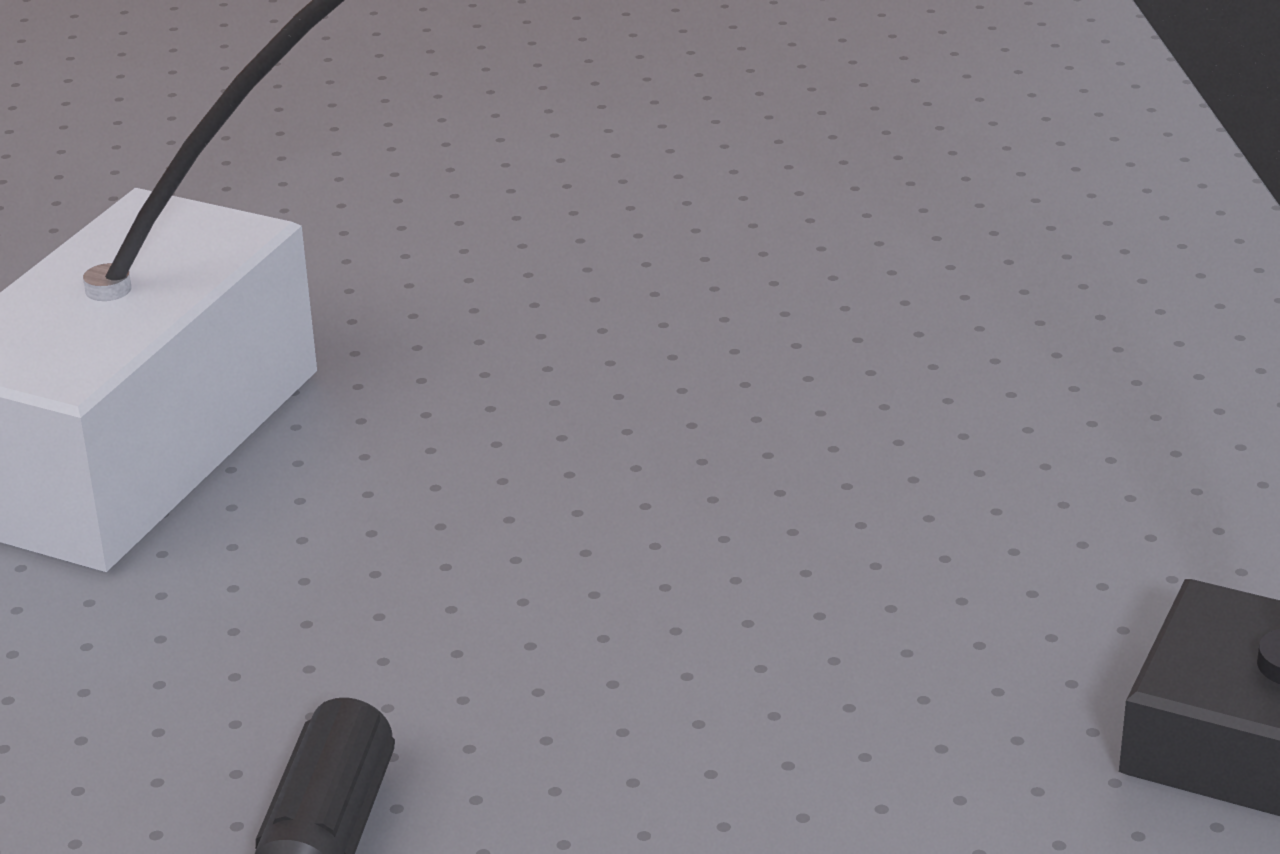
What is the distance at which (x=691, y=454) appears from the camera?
2.563ft

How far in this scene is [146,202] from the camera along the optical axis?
737mm

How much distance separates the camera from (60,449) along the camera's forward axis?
0.72 metres

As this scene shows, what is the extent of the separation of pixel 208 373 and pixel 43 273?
5.8cm

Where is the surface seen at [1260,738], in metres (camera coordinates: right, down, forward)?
(0.149, 0.075, 0.632)

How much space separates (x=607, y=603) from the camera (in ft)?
2.37

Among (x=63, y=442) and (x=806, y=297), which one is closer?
(x=63, y=442)

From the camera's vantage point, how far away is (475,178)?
929 millimetres

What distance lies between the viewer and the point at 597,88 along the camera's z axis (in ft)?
3.24

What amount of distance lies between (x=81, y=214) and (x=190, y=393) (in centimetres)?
18.2

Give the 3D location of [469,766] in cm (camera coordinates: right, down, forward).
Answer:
(-4.3, 8.6, 66.6)

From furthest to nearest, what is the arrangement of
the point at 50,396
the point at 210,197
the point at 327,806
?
1. the point at 210,197
2. the point at 50,396
3. the point at 327,806

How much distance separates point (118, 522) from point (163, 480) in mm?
22

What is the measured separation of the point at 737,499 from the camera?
0.76 m

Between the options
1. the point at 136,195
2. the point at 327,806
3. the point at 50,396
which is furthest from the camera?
the point at 136,195

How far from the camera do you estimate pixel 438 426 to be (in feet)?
2.62

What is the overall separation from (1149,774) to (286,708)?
221mm

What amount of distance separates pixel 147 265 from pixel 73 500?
82 millimetres

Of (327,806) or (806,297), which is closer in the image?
(327,806)

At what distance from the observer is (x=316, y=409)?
807 mm

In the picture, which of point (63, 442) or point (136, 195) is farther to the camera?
point (136, 195)

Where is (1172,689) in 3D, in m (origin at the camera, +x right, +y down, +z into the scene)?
(0.130, 0.064, 0.643)
